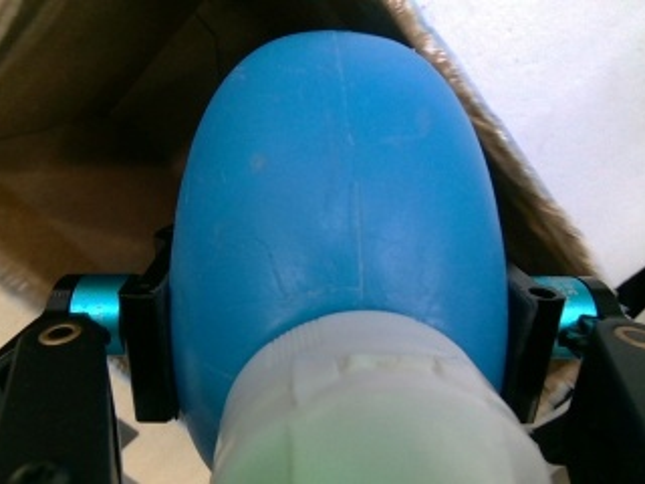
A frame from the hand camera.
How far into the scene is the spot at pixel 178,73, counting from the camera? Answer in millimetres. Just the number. 225
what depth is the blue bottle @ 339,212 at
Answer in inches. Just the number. 3
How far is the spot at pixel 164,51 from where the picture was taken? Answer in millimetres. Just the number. 221
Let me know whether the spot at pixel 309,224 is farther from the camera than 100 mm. No
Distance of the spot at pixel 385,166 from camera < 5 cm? No
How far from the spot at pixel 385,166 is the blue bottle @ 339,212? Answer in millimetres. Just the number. 13
